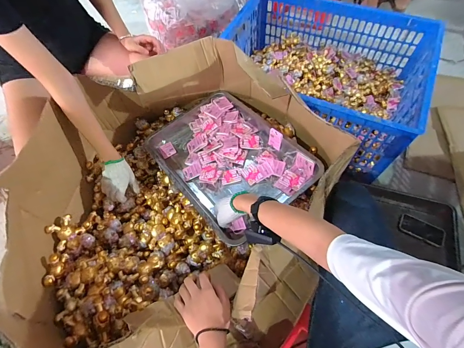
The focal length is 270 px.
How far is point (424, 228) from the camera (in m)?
1.06
